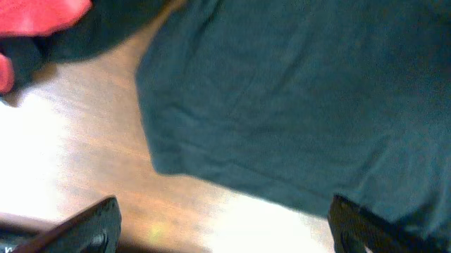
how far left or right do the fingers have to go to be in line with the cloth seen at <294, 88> Should be 78 mm to the right.
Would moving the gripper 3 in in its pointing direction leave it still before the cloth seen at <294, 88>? yes
